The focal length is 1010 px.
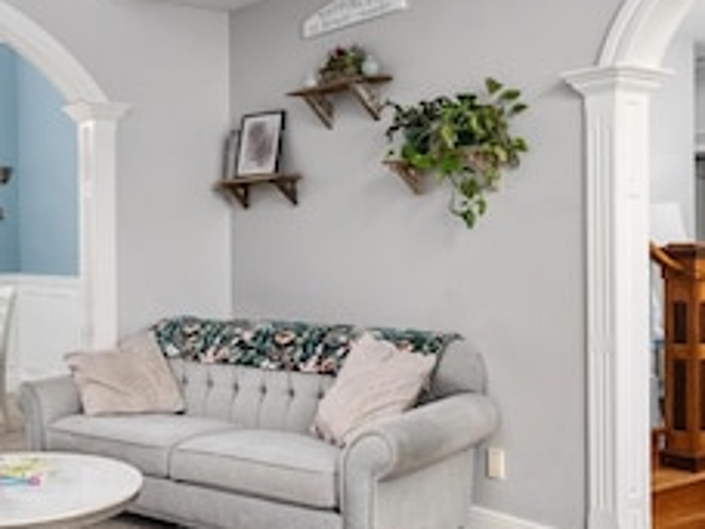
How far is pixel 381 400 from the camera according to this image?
4.01 m

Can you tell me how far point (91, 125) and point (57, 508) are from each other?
2.63 m

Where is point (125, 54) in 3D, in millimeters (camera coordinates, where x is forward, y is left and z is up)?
(5193, 1208, 1111)

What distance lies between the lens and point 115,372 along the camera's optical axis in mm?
4666

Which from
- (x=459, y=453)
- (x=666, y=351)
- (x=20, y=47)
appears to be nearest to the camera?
(x=459, y=453)

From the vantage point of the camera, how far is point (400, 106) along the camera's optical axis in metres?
4.56

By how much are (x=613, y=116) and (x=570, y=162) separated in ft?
0.83

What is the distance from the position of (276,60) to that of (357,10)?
708 mm

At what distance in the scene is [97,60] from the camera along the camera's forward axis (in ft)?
16.7

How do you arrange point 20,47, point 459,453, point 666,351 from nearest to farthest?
point 459,453, point 20,47, point 666,351

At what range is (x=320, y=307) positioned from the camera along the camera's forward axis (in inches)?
200

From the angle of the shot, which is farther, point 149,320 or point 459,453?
point 149,320

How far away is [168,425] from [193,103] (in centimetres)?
192

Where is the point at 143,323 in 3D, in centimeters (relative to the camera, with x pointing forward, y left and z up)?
(528, 112, -31)

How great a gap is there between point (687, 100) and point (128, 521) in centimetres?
429

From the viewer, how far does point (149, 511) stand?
4176 mm

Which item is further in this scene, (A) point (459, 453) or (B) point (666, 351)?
(B) point (666, 351)

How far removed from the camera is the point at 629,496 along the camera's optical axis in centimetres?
381

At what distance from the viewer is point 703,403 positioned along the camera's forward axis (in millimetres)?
5632

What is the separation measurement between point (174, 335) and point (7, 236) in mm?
3724

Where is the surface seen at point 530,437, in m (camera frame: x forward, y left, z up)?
(4.08, -0.68, -0.68)

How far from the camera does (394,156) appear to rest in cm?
449
